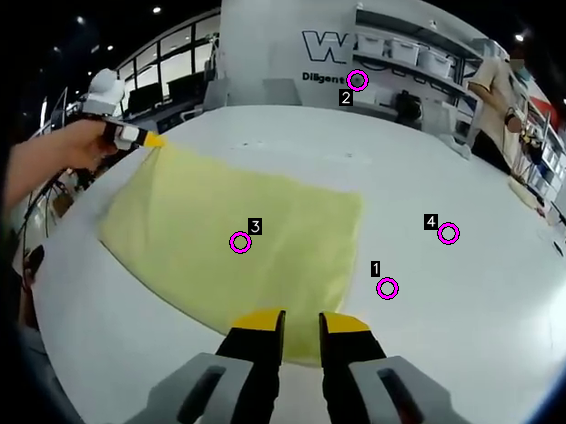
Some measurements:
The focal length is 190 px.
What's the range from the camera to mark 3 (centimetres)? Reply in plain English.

The estimated depth of mark 3 from the camera is 18.7 cm.

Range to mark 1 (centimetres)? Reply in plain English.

Mark 1 has a depth from the camera of 14.9 cm.

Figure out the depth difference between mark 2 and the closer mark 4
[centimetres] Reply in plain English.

From the viewpoint, mark 2 is farther than mark 4 by approximately 142.3 cm.

